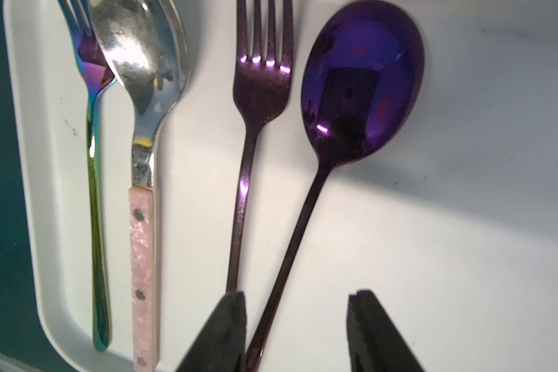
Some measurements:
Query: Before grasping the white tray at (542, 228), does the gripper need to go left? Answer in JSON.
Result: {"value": false}
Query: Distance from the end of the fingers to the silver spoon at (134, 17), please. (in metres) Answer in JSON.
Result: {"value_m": 0.112}
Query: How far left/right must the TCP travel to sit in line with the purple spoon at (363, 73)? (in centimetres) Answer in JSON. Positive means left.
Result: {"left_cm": -2.5}
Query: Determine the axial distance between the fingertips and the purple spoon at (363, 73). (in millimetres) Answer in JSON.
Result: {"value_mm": 49}
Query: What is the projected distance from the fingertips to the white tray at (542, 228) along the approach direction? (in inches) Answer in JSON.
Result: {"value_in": 1.4}
